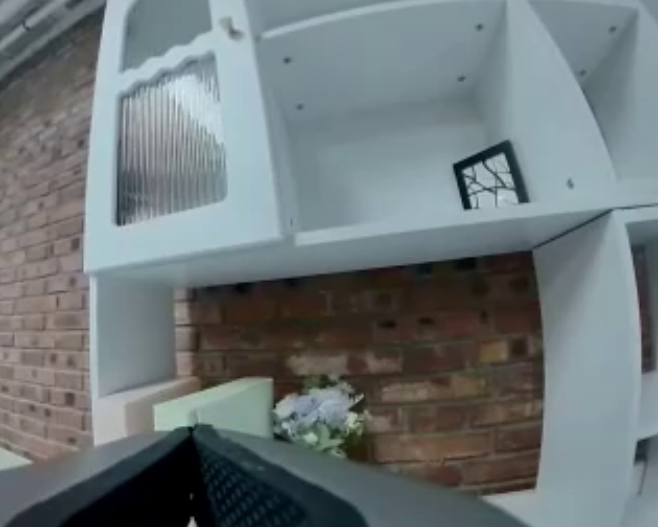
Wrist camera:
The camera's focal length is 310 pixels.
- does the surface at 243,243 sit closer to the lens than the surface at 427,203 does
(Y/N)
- Y
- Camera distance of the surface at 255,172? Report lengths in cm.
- around 34.7 cm
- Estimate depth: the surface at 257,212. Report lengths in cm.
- around 33.9 cm
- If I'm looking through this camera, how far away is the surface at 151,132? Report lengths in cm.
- around 38.4 cm
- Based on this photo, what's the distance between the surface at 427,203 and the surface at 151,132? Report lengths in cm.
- around 48.2 cm
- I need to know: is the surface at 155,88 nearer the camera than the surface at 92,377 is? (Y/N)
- N
